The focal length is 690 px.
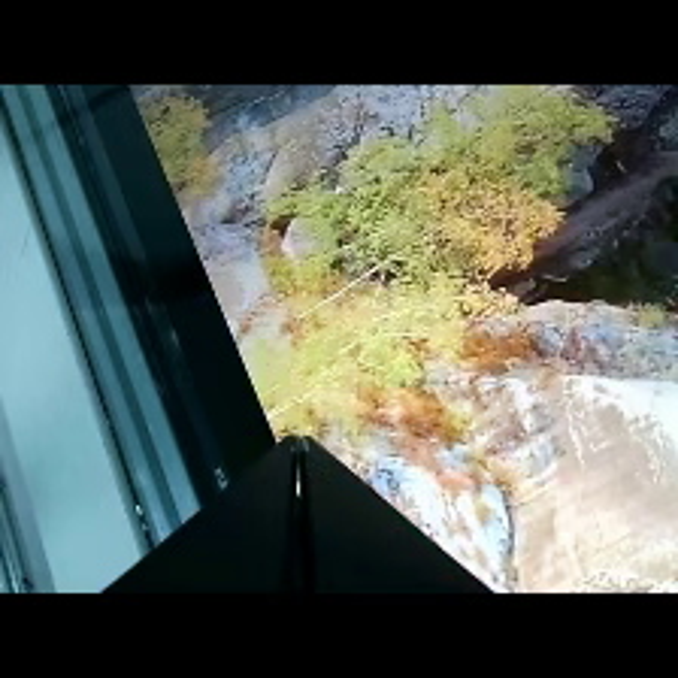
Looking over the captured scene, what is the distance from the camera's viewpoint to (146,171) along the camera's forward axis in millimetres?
544

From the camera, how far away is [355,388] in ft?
1.443

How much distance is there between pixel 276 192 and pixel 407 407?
0.188 meters

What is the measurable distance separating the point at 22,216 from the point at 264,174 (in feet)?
0.668

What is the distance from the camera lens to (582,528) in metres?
0.376

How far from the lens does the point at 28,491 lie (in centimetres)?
48.5

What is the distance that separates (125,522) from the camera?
465mm

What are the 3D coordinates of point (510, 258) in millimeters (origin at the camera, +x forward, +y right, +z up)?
(436, 136, 74)

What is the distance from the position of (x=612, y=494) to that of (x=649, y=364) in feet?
0.251

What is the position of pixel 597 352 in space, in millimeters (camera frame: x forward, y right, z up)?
(400, 175, 14)

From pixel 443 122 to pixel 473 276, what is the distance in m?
0.120

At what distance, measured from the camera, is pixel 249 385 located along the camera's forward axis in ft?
1.549

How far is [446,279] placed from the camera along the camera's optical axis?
44.4cm

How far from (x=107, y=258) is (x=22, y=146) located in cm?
14.1

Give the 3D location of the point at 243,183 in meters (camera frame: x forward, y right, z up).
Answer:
(0.510, -0.037, 0.143)

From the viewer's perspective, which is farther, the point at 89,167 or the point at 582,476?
the point at 89,167

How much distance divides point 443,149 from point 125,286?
0.818ft

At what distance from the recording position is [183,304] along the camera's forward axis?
504 millimetres

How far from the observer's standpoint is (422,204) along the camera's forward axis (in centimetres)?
46.4

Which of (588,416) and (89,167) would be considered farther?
(89,167)
